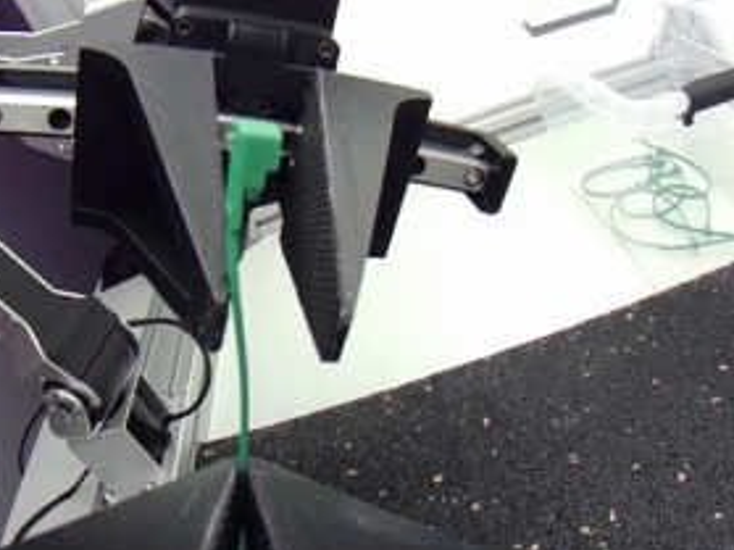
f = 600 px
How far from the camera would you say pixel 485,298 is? I'd say 0.523 metres.
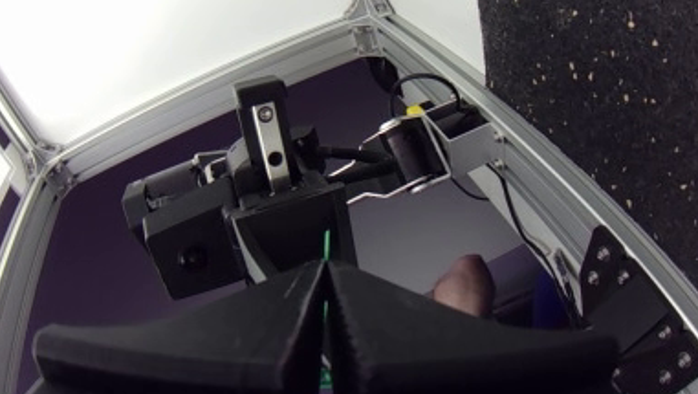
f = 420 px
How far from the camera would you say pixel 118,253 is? I'd say 1.836 metres.
